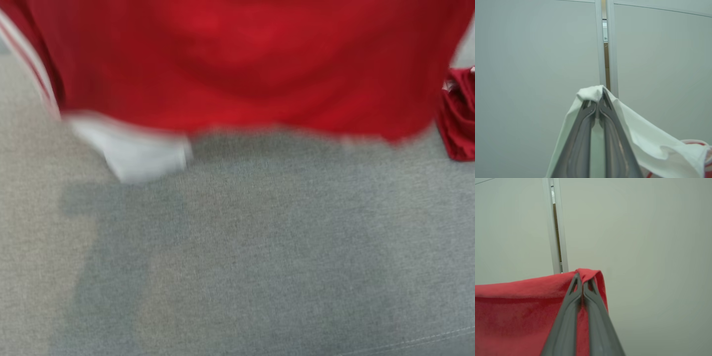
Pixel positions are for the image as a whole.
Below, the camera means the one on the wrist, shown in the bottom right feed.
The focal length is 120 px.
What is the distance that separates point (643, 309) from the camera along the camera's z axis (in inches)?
24.43

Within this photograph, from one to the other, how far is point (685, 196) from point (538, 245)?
0.708 metres

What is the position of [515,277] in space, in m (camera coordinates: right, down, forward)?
(-0.443, 0.060, 0.641)

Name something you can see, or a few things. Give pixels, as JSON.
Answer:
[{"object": "garment", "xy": [494, 311]}]

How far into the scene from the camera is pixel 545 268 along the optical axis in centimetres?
62.9

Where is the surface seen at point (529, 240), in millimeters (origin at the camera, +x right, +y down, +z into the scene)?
(-340, -143, 612)

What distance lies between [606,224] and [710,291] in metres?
0.561

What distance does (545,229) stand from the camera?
0.602 metres

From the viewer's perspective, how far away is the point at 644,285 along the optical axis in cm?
60.7

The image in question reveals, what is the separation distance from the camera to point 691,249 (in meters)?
0.577

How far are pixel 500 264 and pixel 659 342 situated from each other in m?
0.948

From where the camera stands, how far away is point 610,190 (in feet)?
1.823

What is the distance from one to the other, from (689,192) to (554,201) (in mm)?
592

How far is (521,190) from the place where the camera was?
0.579m

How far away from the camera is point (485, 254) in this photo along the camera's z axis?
63.1 cm

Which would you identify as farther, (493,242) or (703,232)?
(493,242)

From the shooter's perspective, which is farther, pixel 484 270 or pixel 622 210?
pixel 484 270
